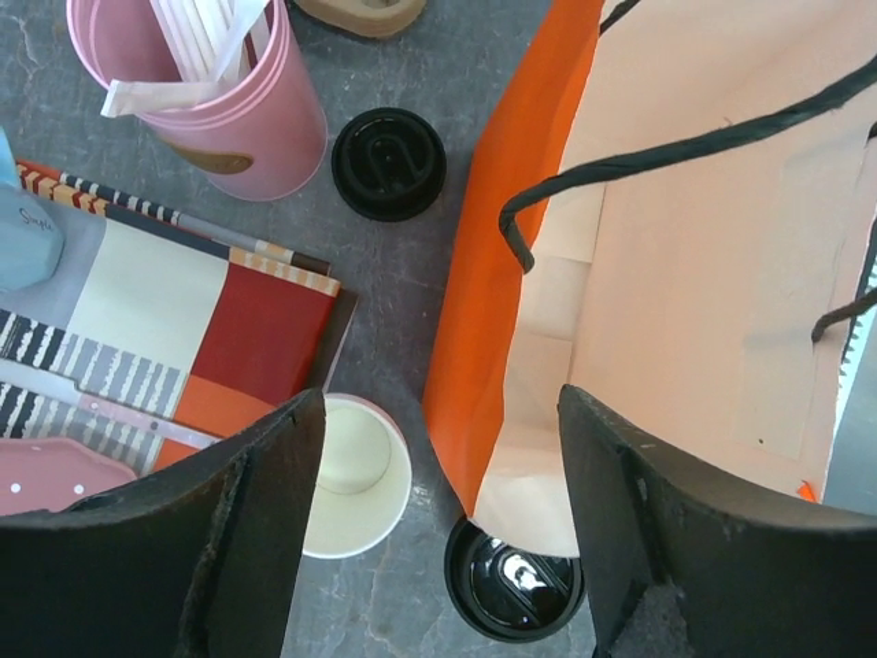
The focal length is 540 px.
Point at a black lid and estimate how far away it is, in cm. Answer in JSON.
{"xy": [388, 154], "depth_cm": 40.8}
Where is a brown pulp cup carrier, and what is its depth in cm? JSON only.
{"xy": [376, 19], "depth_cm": 37.2}
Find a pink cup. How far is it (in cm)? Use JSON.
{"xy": [256, 140], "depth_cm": 32.1}
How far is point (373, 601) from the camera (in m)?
0.408
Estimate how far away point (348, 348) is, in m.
0.417
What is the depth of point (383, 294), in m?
0.421
